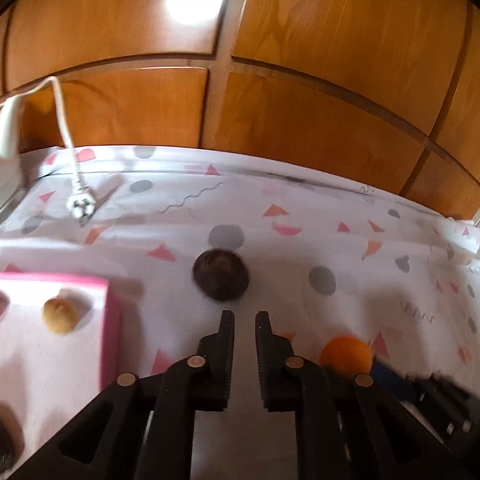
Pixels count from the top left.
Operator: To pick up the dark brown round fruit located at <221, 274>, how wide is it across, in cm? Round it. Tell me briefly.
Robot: In reality, the dark brown round fruit located at <221, 274> is 4 cm wide.
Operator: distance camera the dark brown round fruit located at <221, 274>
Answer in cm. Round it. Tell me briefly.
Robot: Measured from the camera, the dark brown round fruit located at <221, 274> is 16 cm away.
